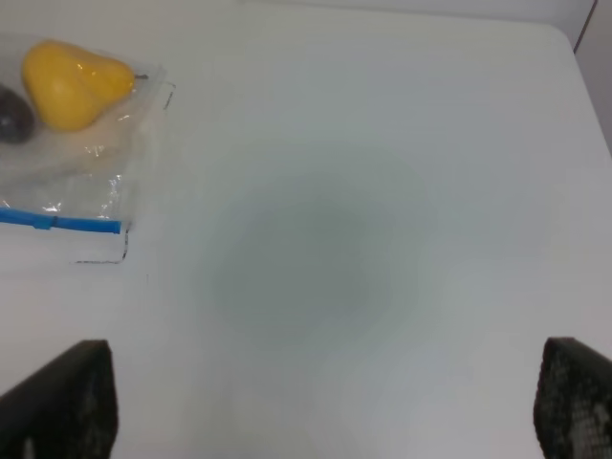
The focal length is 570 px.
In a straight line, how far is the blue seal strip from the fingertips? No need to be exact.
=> Approximately 36 cm.
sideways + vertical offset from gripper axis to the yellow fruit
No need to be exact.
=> Translate 20 cm left and 0 cm up.
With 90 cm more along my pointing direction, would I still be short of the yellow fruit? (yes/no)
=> no
